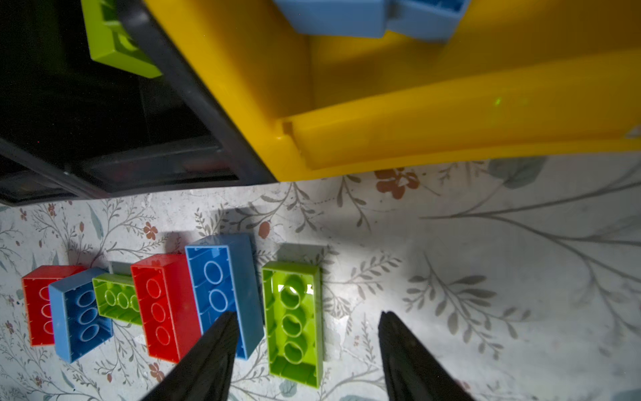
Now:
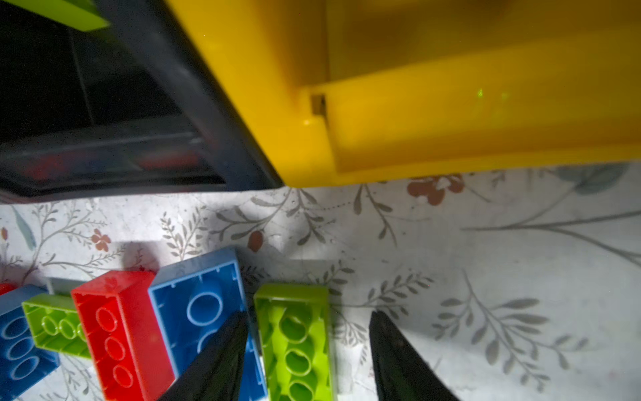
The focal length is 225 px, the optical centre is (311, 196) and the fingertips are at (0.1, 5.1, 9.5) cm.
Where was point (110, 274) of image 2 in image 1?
[155, 257]
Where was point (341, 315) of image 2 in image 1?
[330, 291]
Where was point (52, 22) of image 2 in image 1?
[128, 73]
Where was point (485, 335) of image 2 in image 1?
[446, 308]
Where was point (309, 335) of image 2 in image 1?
[301, 304]
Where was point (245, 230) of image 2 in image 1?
[256, 221]
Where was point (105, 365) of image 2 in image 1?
[151, 326]
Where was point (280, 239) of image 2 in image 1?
[282, 228]
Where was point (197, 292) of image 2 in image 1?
[218, 266]
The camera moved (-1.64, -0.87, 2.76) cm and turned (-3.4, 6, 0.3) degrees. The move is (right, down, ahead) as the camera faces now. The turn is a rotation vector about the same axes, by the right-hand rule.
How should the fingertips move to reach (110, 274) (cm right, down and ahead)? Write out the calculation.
Match in image 1: (155, 257)
Lens distortion: small
Corrected for the turn = (155, 257) rotated by (3.4, -6, -0.3) degrees = (120, 248)
Parallax in y = 248 - 274 = -26 px
Pixels from centre = 248 - 196 = 52 px
Depth = (focal length * move down - pixels from centre * move ahead) / parallax = (225 * (-0.87) - 52 * 2.76) / (-26) = (-195.75 - 143.52) / (-26) = -339.27 / (-26) = 13.0 cm
Right of the camera ≈ -11.6 cm
Down from the camera ≈ 4.2 cm
From the fingertips = (right, down, depth) - fingertips = (-11.6, 4.2, 13.0) - (0.1, 5.1, 9.5) = (-11.7, -0.9, 3.5) cm
Would the fingertips close on that exact spot? no
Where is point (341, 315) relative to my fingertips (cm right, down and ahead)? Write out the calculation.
Match in image 1: (330, 291)
Lens distortion: small
Corrected for the turn = (330, 291) rotated by (3.4, -6, -0.3) degrees = (307, 275)
Parallax in y = 275 - 315 = -40 px
Pixels from centre = 275 - 196 = 79 px
Depth = (focal length * move down - pixels from centre * move ahead) / parallax = (225 * (-0.87) - 79 * 2.76) / (-40) = (-195.75 - 218.04) / (-40) = -413.79 / (-40) = 10.3 cm
Right of the camera ≈ 1.4 cm
Down from the camera ≈ 5.1 cm
From the fingertips = (right, down, depth) - fingertips = (1.4, 5.1, 10.3) - (0.1, 5.1, 9.5) = (1.3, 0.0, 0.8) cm
Would the fingertips close on that exact spot? maybe
